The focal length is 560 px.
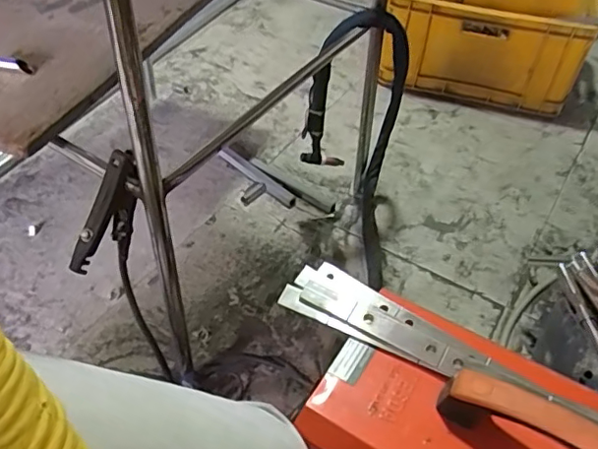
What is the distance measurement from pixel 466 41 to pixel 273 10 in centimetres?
78.9

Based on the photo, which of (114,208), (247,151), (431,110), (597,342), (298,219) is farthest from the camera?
(431,110)

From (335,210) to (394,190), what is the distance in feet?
0.528

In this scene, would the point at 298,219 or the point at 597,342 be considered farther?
the point at 298,219

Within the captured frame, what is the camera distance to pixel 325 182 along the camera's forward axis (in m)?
1.333

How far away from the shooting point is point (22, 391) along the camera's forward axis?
316mm

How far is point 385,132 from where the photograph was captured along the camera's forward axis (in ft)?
3.932

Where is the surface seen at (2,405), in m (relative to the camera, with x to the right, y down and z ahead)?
(-0.163, 0.099, 0.303)

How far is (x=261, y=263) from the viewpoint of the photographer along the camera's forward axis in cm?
114.3

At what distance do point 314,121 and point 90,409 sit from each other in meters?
0.786

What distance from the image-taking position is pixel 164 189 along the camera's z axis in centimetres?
64.7

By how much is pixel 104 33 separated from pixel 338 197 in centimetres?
63.5

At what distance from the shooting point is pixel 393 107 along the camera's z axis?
1179 mm

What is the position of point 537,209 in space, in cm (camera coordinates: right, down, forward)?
(53.9, -3.4, 129.2)

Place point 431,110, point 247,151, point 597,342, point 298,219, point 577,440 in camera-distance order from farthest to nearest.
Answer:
point 431,110 > point 247,151 > point 298,219 > point 597,342 > point 577,440

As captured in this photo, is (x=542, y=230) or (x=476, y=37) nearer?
(x=542, y=230)

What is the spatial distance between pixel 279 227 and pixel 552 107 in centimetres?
86.6

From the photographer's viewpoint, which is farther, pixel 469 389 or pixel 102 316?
pixel 102 316

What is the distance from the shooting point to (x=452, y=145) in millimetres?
1456

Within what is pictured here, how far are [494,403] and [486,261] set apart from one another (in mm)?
713

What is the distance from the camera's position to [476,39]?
4.892ft

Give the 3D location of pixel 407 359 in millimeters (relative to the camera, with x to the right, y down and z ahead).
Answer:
(110, 137, 572)

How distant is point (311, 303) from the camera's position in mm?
607
